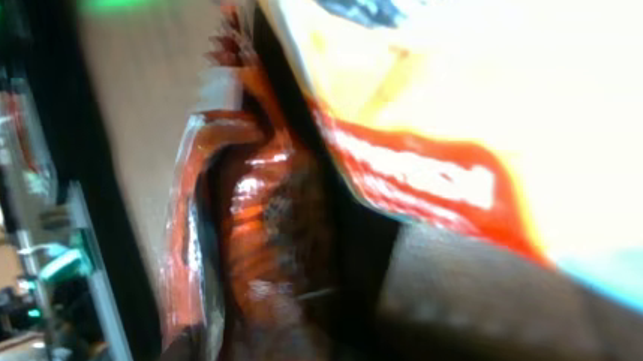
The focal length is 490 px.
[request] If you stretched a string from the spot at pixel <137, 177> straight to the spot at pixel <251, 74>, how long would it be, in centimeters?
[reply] 12.5cm.
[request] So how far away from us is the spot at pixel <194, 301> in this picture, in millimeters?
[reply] 83mm.
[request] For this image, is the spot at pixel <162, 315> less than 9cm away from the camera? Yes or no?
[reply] No.
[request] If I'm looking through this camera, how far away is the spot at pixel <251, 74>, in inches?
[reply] 3.3in.
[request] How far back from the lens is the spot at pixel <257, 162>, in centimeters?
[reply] 8.1cm.
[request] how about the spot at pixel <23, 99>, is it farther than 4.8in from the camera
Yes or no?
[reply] Yes.
